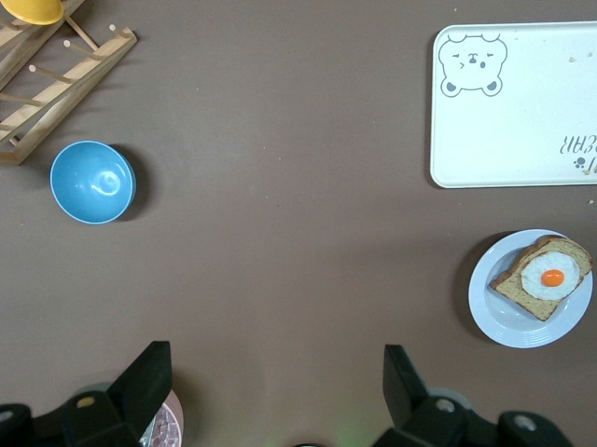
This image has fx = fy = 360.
### Can you tell whether the blue bowl is broader than 20 cm?
no

### How far away from the viewer does the plate at pixel (515, 86) sit?
It's about 61.1 cm away.

